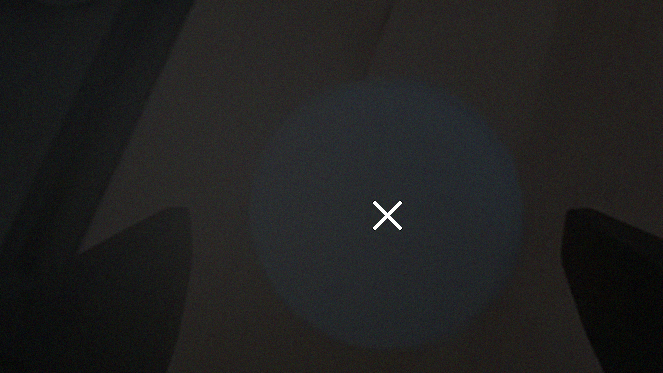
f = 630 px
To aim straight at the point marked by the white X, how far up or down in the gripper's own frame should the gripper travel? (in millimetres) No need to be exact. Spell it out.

Six millimetres up.

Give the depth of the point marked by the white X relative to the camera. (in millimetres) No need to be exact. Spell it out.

One hundred two millimetres.

